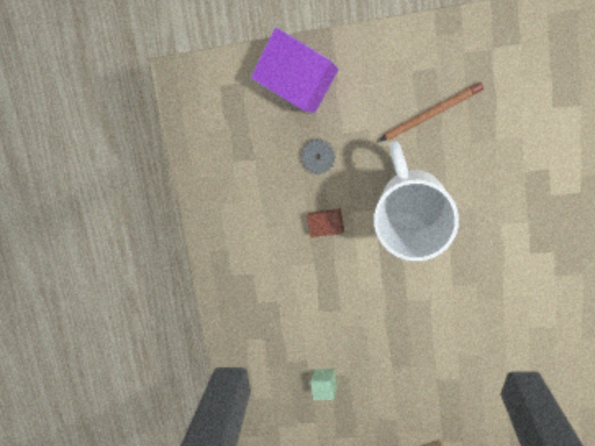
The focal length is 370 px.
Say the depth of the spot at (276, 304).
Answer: about 50.7 cm
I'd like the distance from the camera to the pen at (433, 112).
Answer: about 38.7 cm
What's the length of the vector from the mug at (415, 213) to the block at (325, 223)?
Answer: about 10.8 cm
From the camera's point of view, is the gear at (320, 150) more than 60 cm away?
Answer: no
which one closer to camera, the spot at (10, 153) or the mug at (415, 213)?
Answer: the mug at (415, 213)
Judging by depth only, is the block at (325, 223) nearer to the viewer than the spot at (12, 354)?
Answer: yes
